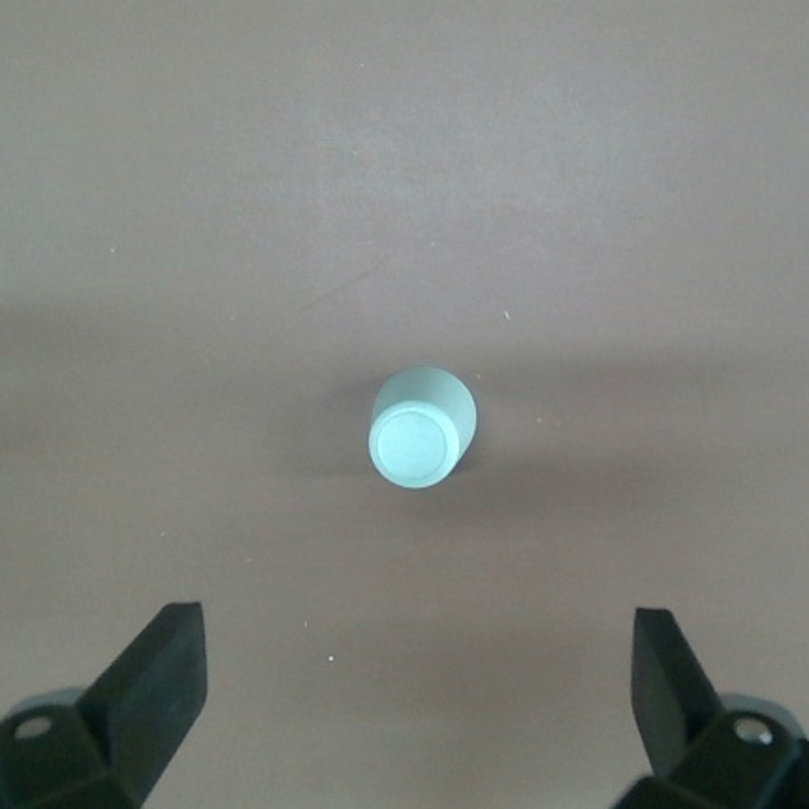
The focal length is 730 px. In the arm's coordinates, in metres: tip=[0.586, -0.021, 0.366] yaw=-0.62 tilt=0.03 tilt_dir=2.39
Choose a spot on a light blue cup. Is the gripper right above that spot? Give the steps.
Light blue cup: pixel (422, 431)
Going straight down, the gripper lands at: (468, 387)
Gap right in the image ≈ -0.027 m
Gap up in the image ≈ -0.016 m
Image right, in the arm's axes = (cos(yaw), sin(yaw)) = (cos(-0.62), sin(-0.62)) = (0.814, -0.581)
Image up, in the arm's axes = (-sin(yaw), cos(yaw)) = (0.581, 0.814)
Move = gap right · image right + gap up · image up = -0.027 · (0.814, -0.581) + (-0.016) · (0.581, 0.814) = (-0.031, 0.003) m
New position = tip + move = (0.586, -0.021) + (-0.031, 0.003) = (0.555, -0.018) m
Length of the move = √((-0.031)² + 0.003²) = 0.031 m
Lined up (within 0.02 m)? 0.031 ≥ 0.02, so no
